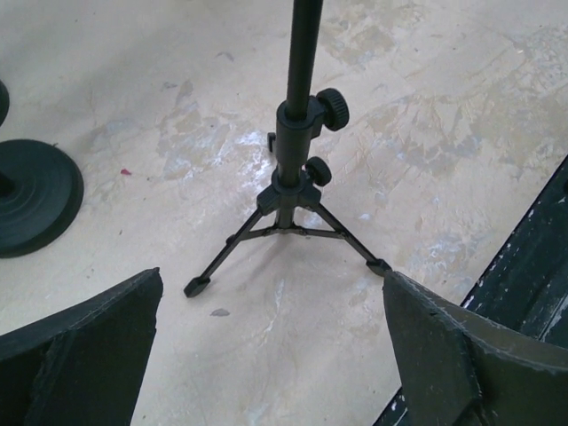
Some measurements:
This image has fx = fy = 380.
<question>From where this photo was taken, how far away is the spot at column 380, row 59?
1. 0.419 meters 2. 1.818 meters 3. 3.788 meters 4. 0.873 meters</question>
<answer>1</answer>
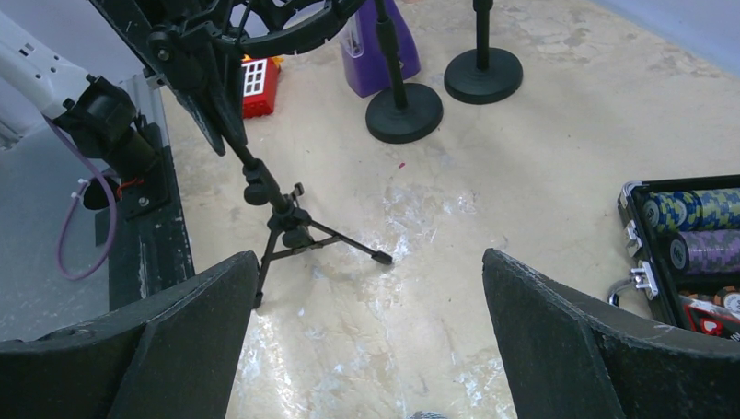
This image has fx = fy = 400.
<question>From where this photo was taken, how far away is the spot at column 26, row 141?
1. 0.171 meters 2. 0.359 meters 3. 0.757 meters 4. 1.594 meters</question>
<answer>3</answer>
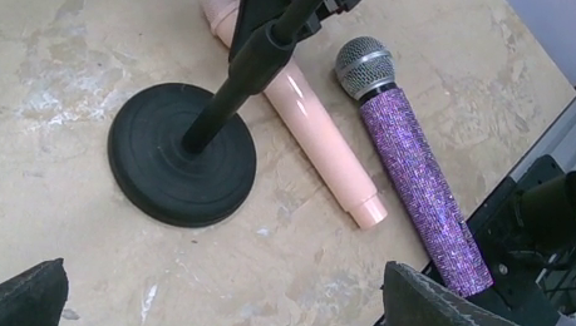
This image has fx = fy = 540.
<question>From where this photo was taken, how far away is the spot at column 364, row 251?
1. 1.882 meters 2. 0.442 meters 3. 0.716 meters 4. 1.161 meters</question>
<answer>2</answer>
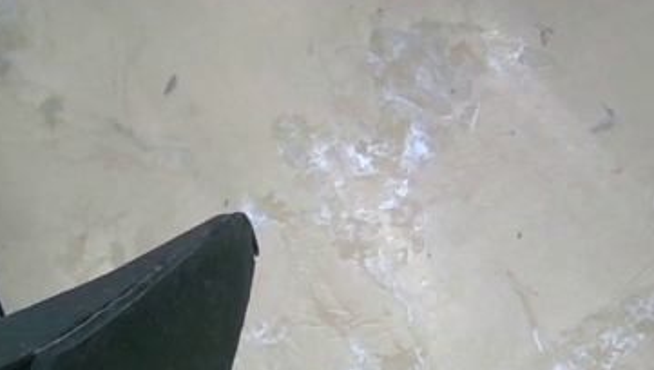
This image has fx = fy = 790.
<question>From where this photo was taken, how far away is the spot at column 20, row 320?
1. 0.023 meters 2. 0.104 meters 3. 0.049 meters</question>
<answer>2</answer>
